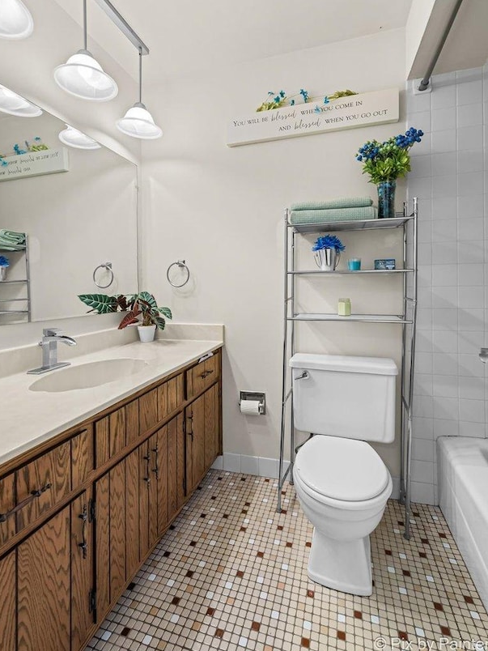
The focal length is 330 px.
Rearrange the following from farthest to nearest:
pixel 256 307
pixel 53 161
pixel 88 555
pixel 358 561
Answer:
pixel 256 307
pixel 53 161
pixel 358 561
pixel 88 555

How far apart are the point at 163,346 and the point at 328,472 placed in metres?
1.18

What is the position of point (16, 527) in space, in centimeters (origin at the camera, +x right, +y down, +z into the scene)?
(-55, 49, 81)

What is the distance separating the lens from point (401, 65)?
1.76 meters

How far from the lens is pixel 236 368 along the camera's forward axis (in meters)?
2.17

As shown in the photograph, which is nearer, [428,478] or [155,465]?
[155,465]

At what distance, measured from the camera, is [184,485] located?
66.9 inches

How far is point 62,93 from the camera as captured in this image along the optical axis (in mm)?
1678

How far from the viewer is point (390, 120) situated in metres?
1.75

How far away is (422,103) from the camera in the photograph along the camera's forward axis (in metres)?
1.73

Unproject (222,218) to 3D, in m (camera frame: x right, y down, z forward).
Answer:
(-0.14, -0.69, 2.11)

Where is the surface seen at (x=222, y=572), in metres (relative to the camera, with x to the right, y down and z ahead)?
(-0.09, 1.06, 1.45)

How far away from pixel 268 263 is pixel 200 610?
1.68 metres

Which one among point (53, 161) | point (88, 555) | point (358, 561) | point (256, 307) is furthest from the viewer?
point (256, 307)

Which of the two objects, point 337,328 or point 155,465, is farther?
point 337,328

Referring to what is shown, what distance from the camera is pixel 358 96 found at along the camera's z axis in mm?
1783

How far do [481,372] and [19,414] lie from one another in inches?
80.4

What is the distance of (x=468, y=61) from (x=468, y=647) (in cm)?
247

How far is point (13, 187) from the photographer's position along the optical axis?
144cm

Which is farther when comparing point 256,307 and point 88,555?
point 256,307

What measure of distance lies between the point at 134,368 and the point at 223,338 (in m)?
0.63

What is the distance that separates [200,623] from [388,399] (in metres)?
1.22

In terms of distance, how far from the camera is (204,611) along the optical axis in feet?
4.19
